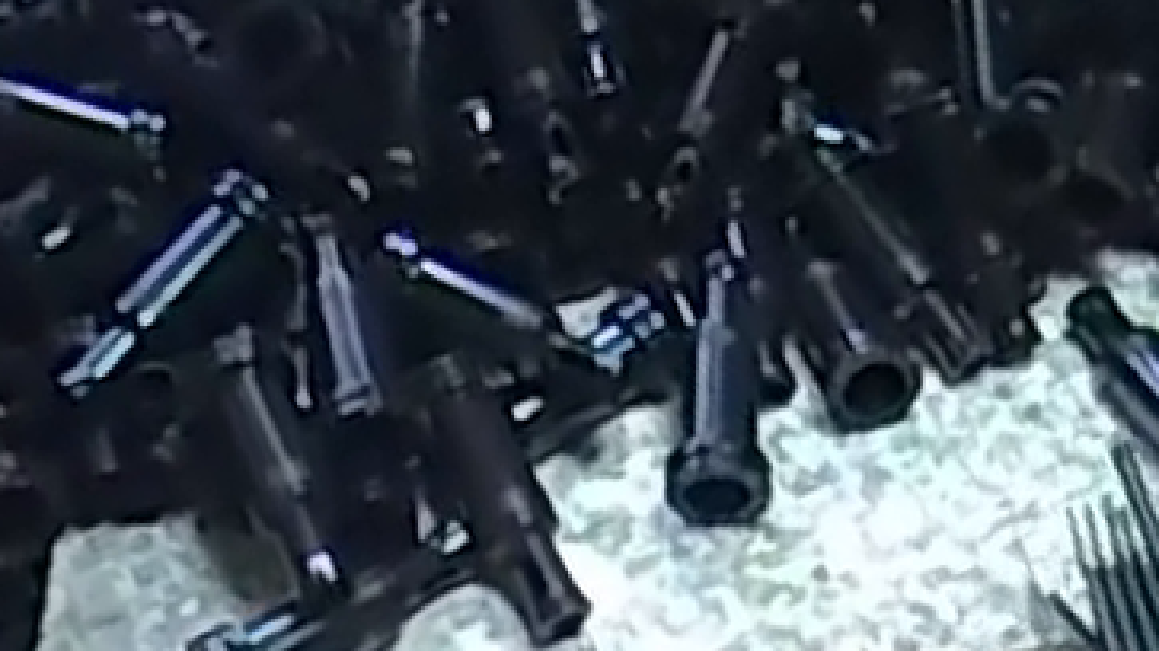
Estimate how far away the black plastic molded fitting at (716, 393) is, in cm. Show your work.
Edges: (719, 256), (718, 527)
Real size ≈ 6.3 cm
Size in pixels = √((719 − 718)² + (527 − 256)²) = 271 px
Focal length ≈ 2180 px
Depth = focal length × real size / size in pixels = 2180 × 6.3 / 271 = 50.7 cm
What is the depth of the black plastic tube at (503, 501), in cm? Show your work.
Edges: (446, 358), (555, 644)
Real size ≈ 6.8 cm
Size in pixels = √((555 − 446)² + (644 − 358)²) = 306 px
Depth = focal length × real size / size in pixels = 2180 × 6.8 / 306 = 48.4 cm
